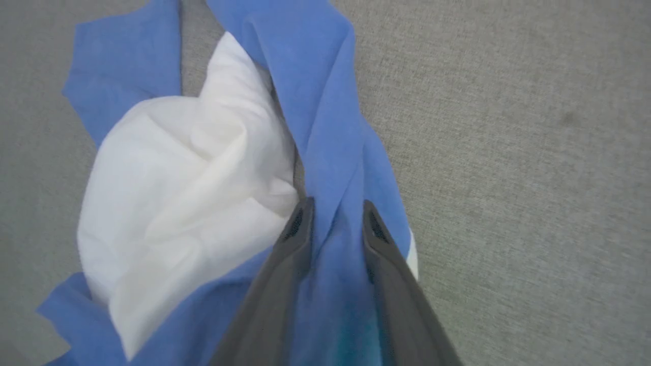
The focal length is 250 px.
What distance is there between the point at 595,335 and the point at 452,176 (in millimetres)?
95

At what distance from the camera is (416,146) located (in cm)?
13.3

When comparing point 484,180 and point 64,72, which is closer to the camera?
point 484,180

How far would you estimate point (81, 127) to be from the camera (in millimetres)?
181

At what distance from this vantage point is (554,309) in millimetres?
110

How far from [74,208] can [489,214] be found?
0.870ft

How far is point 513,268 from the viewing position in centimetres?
11.6

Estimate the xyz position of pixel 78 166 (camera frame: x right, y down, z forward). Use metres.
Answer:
(-0.181, -0.011, 0.176)

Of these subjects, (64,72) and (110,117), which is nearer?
(110,117)

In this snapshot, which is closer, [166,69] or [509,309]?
[509,309]

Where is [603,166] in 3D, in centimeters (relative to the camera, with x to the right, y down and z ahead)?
(13.5, -0.7, 11.6)

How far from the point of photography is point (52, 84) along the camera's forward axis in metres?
0.195

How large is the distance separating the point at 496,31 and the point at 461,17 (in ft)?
0.069

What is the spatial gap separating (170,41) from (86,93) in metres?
0.075

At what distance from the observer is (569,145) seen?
0.396 ft

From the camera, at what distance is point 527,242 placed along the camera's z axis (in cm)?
11.7

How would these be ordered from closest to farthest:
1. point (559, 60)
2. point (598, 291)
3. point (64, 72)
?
point (598, 291) → point (559, 60) → point (64, 72)

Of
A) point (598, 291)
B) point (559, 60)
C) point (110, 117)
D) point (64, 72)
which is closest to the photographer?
point (598, 291)

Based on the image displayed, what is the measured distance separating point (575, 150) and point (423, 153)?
0.072 metres

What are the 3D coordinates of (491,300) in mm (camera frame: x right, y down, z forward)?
(77, 56, 116)

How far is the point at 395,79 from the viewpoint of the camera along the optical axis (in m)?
0.141

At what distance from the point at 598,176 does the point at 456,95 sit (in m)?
0.077

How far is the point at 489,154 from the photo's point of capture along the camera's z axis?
12.6 centimetres
